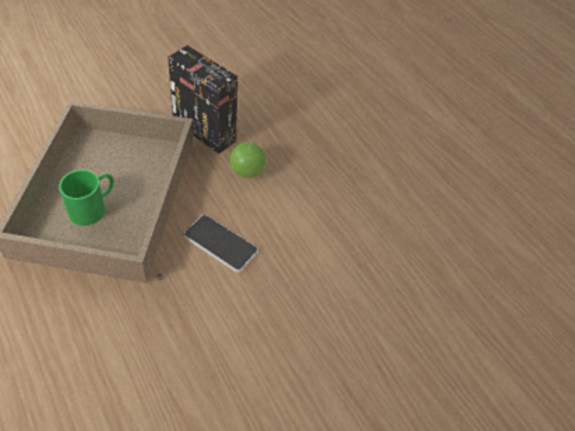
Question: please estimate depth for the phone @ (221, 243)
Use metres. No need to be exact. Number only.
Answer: 1.2

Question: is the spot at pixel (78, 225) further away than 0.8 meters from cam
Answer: yes

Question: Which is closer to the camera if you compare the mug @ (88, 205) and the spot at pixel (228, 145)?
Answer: mug @ (88, 205)

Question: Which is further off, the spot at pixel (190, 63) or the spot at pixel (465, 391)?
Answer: spot at pixel (190, 63)

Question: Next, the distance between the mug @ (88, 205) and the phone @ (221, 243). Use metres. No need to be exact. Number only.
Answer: 0.3

